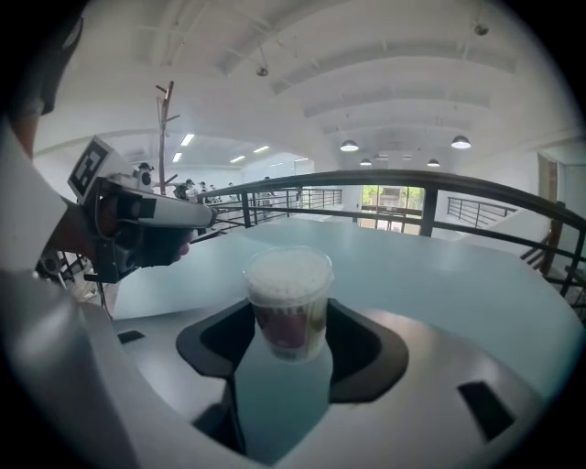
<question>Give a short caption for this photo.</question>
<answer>Gripper at a cup on a pale table</answer>
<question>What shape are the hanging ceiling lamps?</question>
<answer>Domed, like upturned bowls</answer>
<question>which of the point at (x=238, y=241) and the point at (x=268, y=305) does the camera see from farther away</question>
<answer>The point at (x=238, y=241).</answer>
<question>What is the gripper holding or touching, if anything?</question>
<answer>A clear plastic cup with a white top is between the gripper's fingers.</answer>
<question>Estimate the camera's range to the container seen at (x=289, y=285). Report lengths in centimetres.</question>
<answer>Estimated at 7.4cm.</answer>
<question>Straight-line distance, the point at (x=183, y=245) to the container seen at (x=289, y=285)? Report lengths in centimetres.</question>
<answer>15.6cm or so.</answer>
